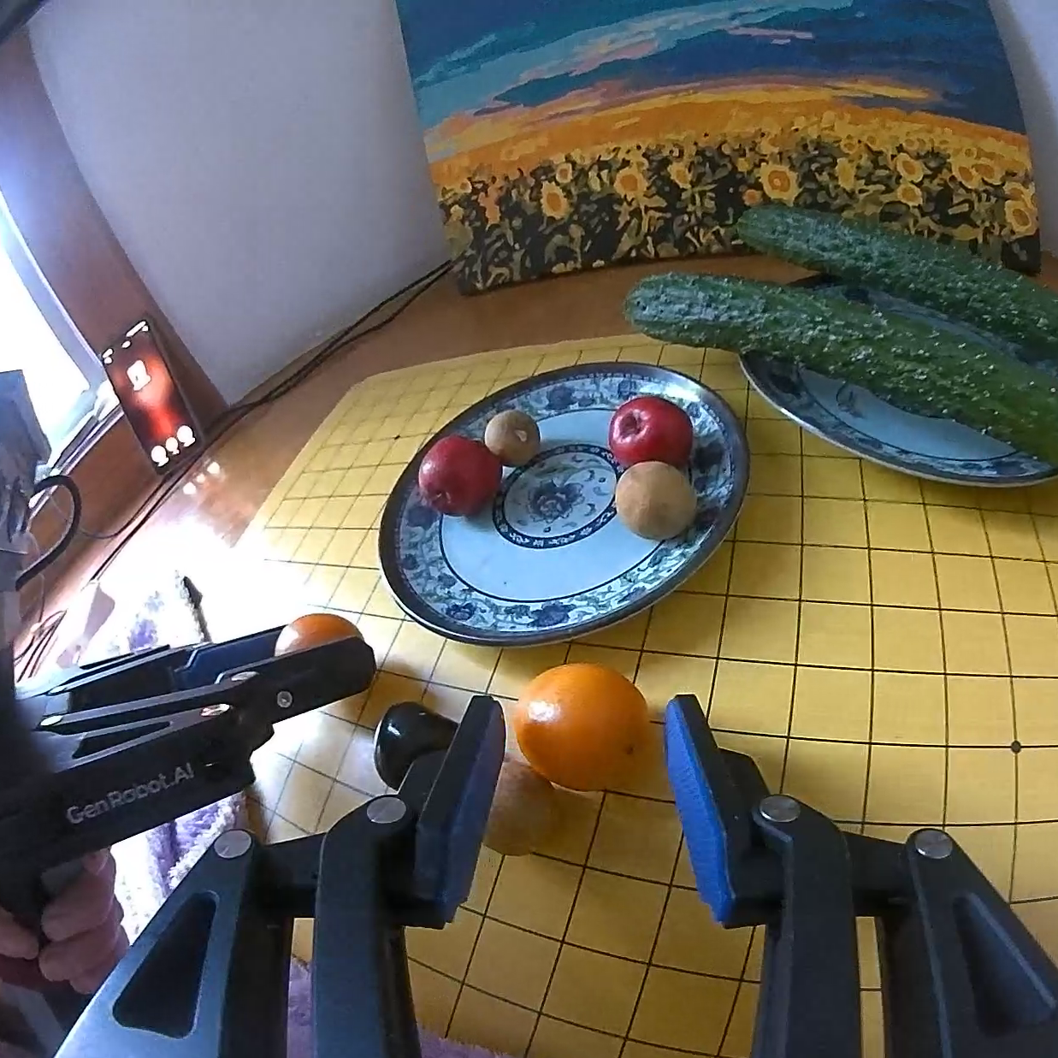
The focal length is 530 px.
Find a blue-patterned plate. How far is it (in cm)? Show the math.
Location: (449, 589)
Endpoints: (388, 583), (741, 423)
Apparent size = sqrt((741 - 388)**2 + (583 - 423)**2) = 388 px
Real size ~ 14.5 cm
Depth = focal length * real size / apparent size = 530 * 14.5 / 388 = 19.8 cm
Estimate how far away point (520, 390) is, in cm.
24.4
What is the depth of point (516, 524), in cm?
20.4
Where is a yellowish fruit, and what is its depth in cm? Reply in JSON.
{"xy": [518, 809], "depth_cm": 12.1}
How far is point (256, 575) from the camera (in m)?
0.25
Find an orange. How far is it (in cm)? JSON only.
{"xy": [583, 726], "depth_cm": 12.1}
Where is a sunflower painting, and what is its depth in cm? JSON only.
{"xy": [722, 144], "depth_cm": 27.8}
